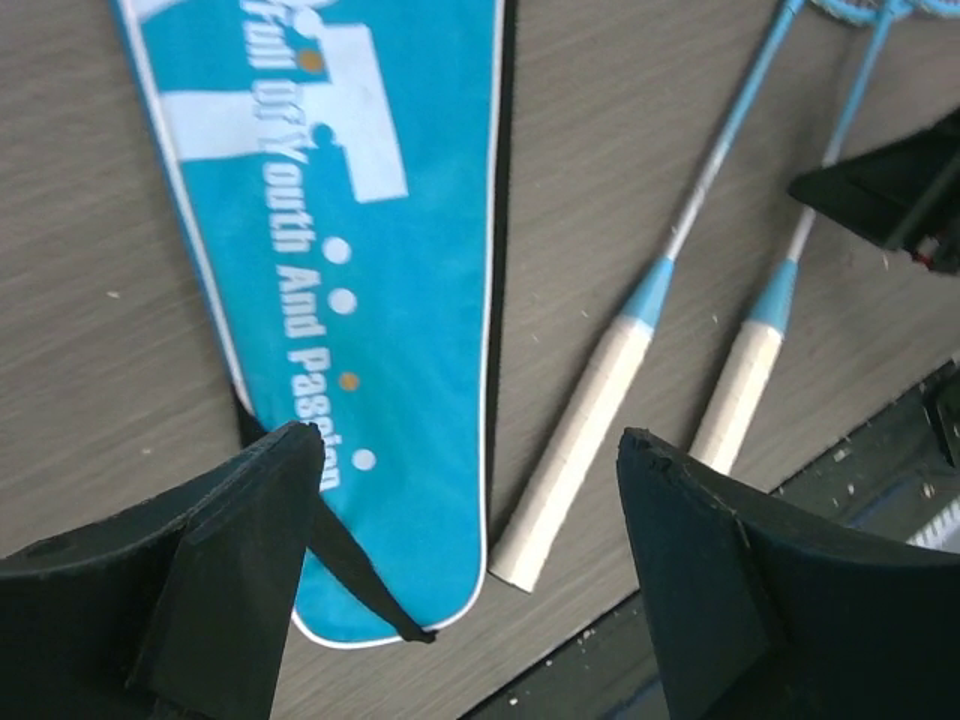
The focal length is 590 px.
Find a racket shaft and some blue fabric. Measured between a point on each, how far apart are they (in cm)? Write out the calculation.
Racket shaft: at (521, 551), depth: about 31.4 cm
Blue fabric: at (332, 126), depth: about 27.2 cm
Difference in the image plane: about 22.9 cm
Depth difference = 31.4 - 27.2 = 4.2 cm
Distance = sqrt(difference in the image plane^2 + depth difference^2) = sqrt(22.9^2 + 4.2^2) = 23.3 cm
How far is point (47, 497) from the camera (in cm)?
25.9
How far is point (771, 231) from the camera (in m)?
0.387
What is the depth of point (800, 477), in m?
0.410
